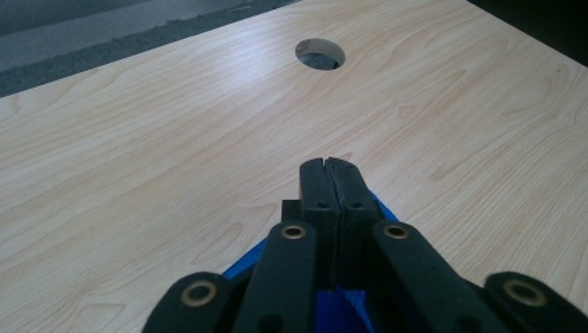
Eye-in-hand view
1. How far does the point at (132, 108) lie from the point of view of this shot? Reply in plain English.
The depth is 22.8 cm.
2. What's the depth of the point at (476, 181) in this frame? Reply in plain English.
I'd say 22.8 cm.
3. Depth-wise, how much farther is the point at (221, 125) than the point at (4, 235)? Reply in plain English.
My estimate is 6.1 cm.
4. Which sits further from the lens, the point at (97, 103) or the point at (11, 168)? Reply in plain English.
The more distant is the point at (97, 103).
